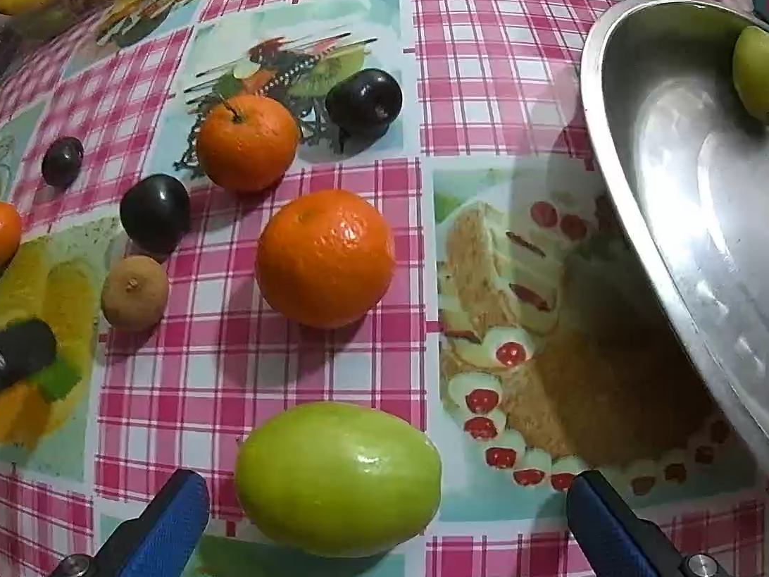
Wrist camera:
Test: the green oval fruit at pixel [329, 478] width greater than 20 millimeters?
=> yes
If I drew a straight line from the small brown fruit at pixel [134, 294] to the green oval fruit at pixel [329, 478], how long would it be?
=> Roughly 91 millimeters in a straight line.
